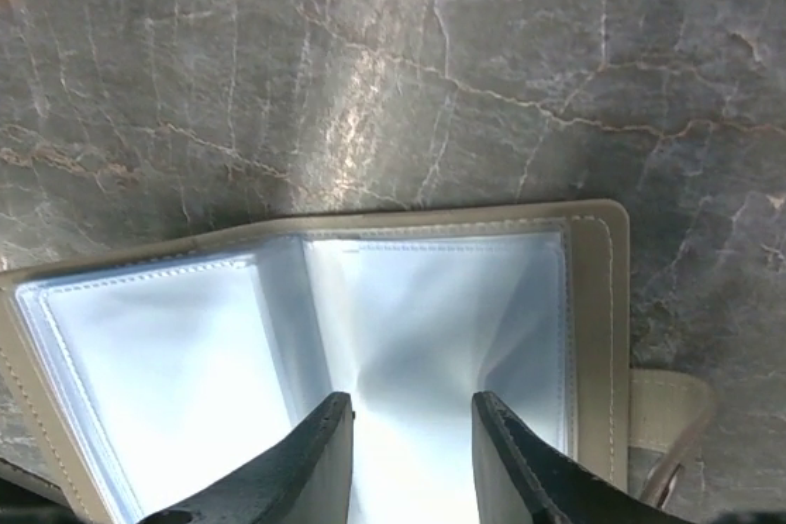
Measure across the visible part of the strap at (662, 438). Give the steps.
Physical size: about 1.5 cm
Endpoints: (630, 438), (697, 438)
Size in pixels = 697 - 630 = 67 px
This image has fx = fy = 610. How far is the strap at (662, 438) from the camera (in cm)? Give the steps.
Distance from the camera = focal length * physical size / size in pixels = 610 * 1.5 / 67 = 13.7 cm
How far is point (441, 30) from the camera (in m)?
0.119
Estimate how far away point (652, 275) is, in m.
0.130
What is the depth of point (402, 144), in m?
0.132
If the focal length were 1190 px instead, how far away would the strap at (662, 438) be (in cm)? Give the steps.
Distance from the camera = focal length * physical size / size in pixels = 1190 * 1.5 / 67 = 26.6 cm
